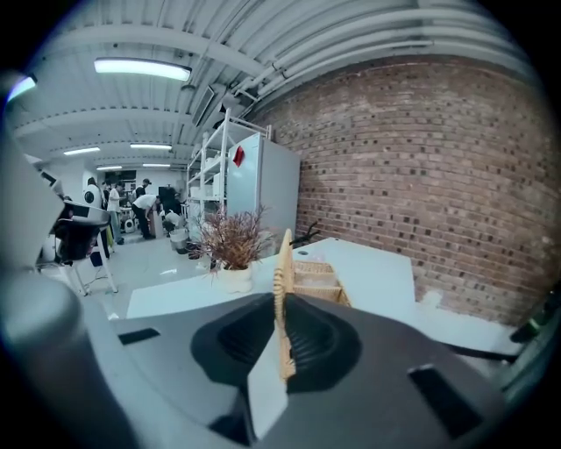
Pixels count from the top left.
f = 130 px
depth from camera for the box seen at x=320, y=279
Round it. Spell it out.
thirty-three centimetres
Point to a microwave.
not in the image
depth check: point x=198, y=158 beyond point x=327, y=247? Reply YES or NO.
YES
I'm trying to tell which is farther from the camera, point x=213, y=292 or point x=216, y=167.
point x=216, y=167
